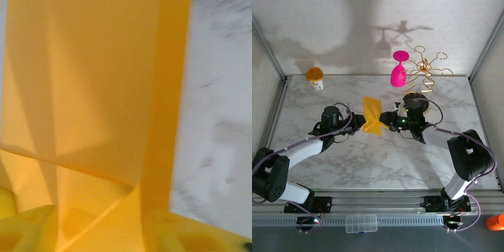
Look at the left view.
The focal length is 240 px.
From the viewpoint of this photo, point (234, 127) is 0.207 m away.
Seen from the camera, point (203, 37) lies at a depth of 0.240 m.
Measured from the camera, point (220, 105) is 0.220 m away.
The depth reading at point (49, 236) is 0.079 m.
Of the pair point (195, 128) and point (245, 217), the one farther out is point (195, 128).
